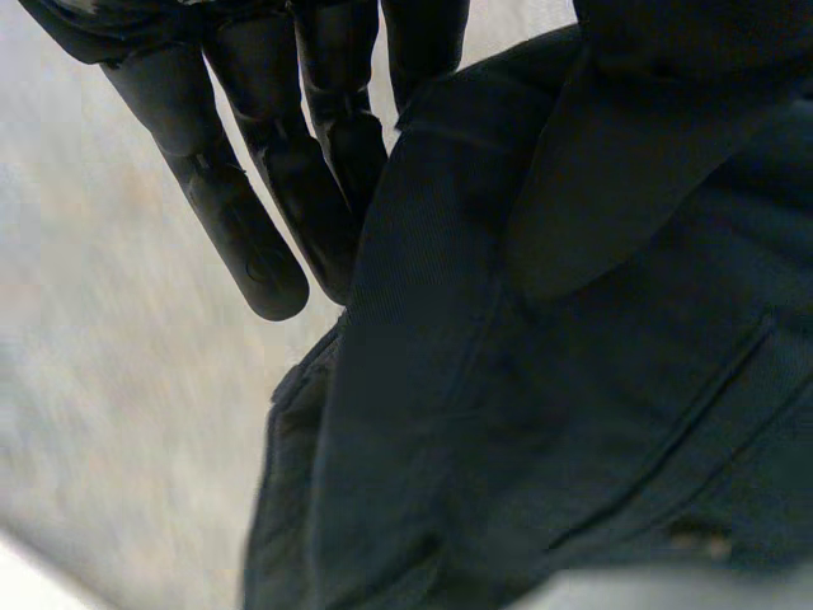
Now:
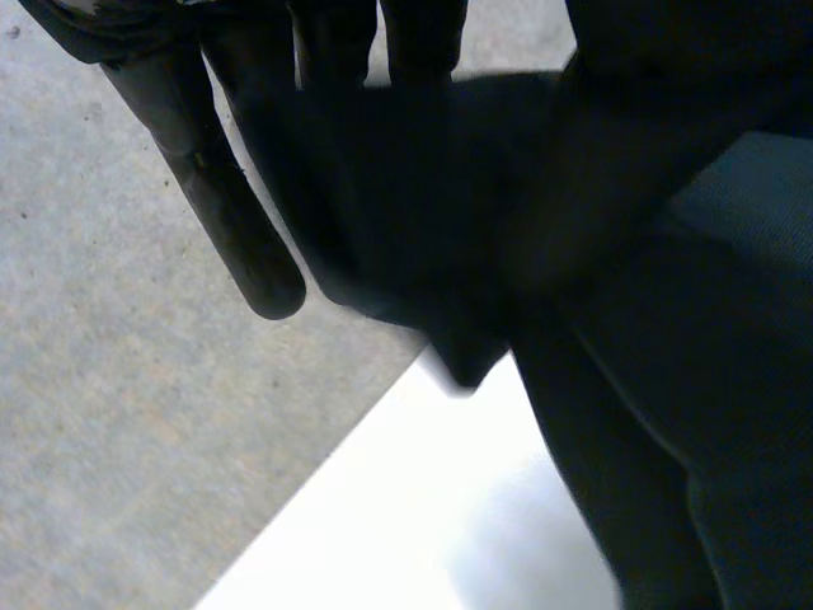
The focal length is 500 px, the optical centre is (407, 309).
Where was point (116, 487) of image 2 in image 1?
[226, 454]
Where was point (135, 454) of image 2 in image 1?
[243, 425]
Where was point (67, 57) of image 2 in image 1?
hidden
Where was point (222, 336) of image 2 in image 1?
[323, 319]
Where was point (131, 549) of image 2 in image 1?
[238, 511]
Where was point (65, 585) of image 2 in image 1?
[183, 537]
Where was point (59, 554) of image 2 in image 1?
[178, 510]
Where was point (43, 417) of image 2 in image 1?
[168, 387]
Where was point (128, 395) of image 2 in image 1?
[239, 371]
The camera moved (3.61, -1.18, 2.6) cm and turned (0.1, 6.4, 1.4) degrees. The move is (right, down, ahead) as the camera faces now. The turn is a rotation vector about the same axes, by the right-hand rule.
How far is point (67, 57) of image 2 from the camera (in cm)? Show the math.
In image 1: hidden, so can't triangulate
Depth by eye ~ 45.3 cm
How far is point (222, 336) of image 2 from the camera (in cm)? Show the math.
In image 1: (323, 319)
Lens distortion: small
Without the rotation = (323, 319) rotated by (-0.1, -6.4, -1.4) degrees = (265, 323)
Disparity in x = 265 - 222 = 43 px
Pixels from centre = 265 - 407 = -142 px
Depth = (focal length * move right - pixels from centre * move ahead) / disparity = (500 * 3.61 - (-142) * 2.6) / 43 = (1805 - (-369.2)) / 43 = 2174.2 / 43 = 50.6 cm
